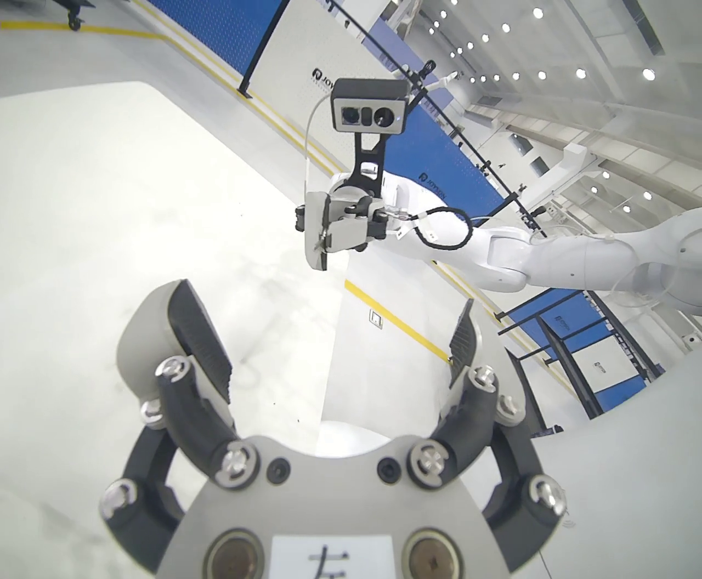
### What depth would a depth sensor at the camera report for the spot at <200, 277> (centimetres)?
35

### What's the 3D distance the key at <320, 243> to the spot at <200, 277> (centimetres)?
23

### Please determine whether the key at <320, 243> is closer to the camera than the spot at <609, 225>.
Yes.

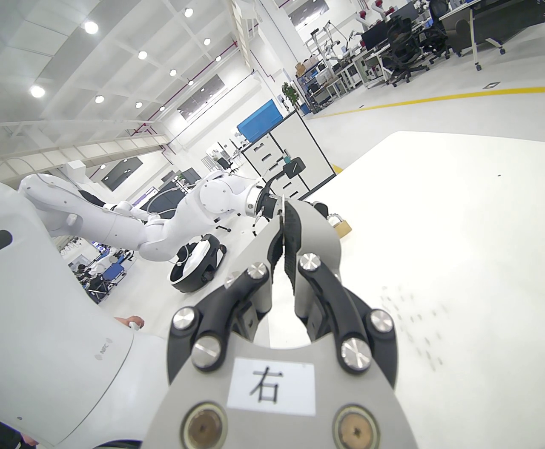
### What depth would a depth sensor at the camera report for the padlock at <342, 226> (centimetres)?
46

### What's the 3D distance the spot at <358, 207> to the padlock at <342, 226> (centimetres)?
9

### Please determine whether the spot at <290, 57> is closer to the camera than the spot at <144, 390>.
No.

